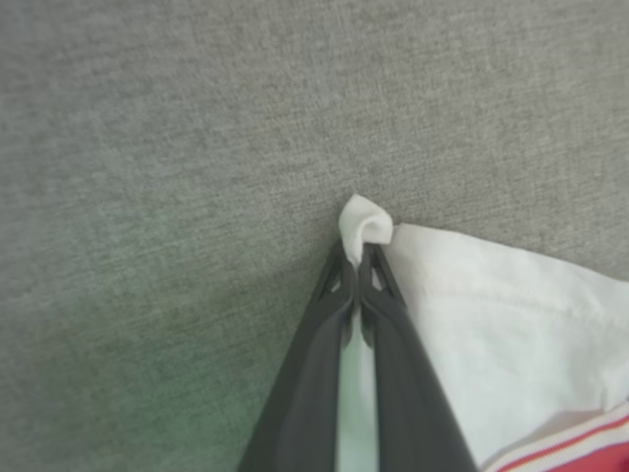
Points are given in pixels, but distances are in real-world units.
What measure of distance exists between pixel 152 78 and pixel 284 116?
0.099 ft

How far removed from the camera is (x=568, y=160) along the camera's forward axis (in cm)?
8.9

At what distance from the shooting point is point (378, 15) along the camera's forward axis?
76mm

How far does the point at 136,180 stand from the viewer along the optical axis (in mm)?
79

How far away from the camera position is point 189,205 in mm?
81

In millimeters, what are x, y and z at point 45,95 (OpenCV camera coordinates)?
(-59, -31, 74)

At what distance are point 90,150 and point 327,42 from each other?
0.060 m

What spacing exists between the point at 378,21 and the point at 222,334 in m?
0.088

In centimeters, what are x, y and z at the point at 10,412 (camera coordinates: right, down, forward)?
(-7.7, 4.5, 8.6)

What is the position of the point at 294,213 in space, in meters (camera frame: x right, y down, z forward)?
(-0.005, -0.006, 0.084)

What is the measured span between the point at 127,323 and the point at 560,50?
136 mm

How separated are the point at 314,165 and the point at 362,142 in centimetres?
1.3

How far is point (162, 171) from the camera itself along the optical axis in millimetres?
79

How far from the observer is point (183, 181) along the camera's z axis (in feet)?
0.261

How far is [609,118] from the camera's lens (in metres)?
0.087

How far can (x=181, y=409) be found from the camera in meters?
0.091

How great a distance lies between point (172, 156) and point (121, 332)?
4.6 cm

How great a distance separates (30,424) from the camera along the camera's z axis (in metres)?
0.088
